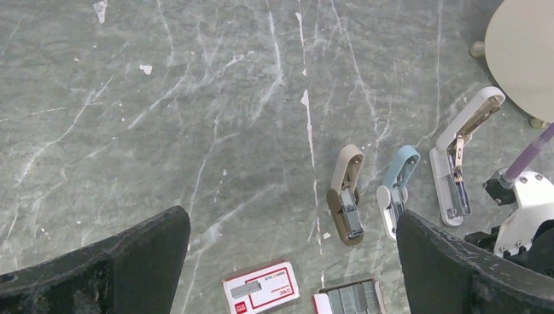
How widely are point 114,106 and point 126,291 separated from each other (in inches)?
12.34

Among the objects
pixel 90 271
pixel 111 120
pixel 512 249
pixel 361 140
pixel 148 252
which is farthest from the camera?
pixel 361 140

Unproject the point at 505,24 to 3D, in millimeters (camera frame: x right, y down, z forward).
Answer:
(316, -184, 489)

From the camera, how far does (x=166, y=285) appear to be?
0.418 ft

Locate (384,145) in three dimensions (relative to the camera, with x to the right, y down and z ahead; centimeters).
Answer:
(13.7, -1.5, 46.1)

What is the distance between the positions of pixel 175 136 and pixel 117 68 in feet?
0.298

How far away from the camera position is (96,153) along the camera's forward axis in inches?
14.05

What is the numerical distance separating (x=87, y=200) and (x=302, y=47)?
29.9 centimetres

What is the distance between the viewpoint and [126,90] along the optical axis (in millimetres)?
385

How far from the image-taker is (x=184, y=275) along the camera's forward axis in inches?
13.54

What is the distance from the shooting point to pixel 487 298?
7.1cm

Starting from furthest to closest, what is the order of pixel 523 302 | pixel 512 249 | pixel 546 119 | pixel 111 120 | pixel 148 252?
pixel 546 119
pixel 111 120
pixel 512 249
pixel 148 252
pixel 523 302

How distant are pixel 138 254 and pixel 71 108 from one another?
30.8 cm

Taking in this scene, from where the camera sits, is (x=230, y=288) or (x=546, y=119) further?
(x=546, y=119)

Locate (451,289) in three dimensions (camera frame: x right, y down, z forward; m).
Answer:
(0.044, 0.034, 0.088)

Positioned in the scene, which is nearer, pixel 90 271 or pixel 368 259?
pixel 90 271

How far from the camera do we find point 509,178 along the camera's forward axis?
0.963ft

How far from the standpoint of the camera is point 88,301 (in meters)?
0.083

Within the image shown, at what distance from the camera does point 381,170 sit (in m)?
0.448

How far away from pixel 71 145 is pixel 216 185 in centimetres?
13.6

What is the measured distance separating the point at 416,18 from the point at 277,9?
228mm

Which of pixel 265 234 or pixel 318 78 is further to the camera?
pixel 318 78

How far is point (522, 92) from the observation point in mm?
527
